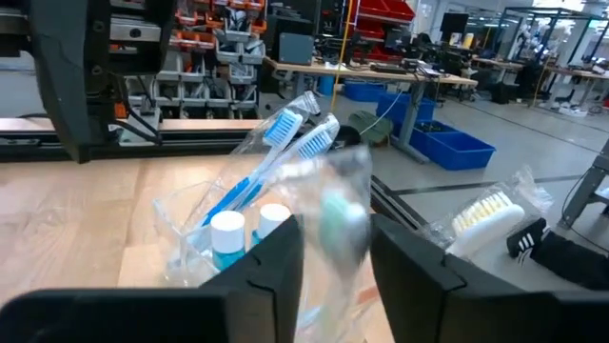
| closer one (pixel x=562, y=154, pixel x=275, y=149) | pixel x=275, y=149 |
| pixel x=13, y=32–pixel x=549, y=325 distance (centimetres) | 20.1 |
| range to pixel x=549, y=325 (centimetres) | 3.6 |
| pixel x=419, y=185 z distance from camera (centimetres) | 240.6 |
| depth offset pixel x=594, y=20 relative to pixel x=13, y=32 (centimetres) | 439.5 |
